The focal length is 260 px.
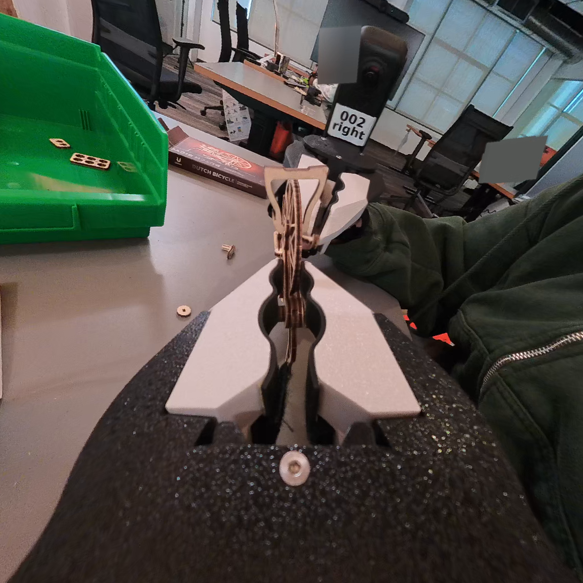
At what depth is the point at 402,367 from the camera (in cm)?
7.5

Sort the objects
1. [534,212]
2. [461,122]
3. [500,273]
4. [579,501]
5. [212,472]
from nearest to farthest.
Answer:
[212,472], [579,501], [534,212], [500,273], [461,122]

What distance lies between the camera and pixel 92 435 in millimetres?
59

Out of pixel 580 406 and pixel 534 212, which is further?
pixel 534 212

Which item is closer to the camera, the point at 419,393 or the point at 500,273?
the point at 419,393

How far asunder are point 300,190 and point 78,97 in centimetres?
39.4

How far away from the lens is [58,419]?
0.462 feet

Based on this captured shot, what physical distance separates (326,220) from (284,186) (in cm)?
4.1

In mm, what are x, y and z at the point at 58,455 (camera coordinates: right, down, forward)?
(-117, 82, 131)

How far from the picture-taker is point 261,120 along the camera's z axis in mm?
1500

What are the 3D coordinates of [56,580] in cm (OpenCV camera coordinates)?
(-3.4, 4.2, 3.8)

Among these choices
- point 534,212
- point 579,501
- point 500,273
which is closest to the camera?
point 579,501

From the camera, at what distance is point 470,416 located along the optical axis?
2.48 inches

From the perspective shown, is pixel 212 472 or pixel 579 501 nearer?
pixel 212 472

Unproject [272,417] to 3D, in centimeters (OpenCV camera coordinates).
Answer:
(-1.3, 8.8, 18.1)

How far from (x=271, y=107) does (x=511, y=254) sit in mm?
1545

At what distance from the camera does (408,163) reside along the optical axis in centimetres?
266.1

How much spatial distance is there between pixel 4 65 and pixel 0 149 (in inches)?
4.51

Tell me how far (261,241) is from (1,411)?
262mm

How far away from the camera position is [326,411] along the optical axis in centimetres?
7.3

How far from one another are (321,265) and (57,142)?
1.185 feet

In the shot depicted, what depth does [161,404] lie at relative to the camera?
0.213 feet

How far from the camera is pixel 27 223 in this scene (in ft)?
0.60
